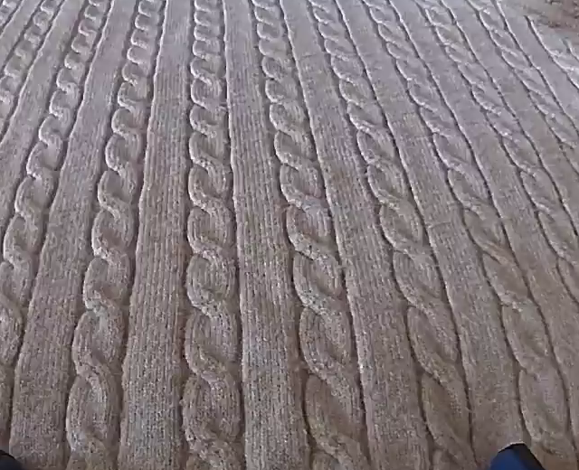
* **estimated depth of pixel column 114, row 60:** 8.4in
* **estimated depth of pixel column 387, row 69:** 8.4in
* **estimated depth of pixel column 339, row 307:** 5.1in
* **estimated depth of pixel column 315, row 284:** 5.3in
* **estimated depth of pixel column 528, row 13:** 10.3in
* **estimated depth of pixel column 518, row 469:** 3.6in
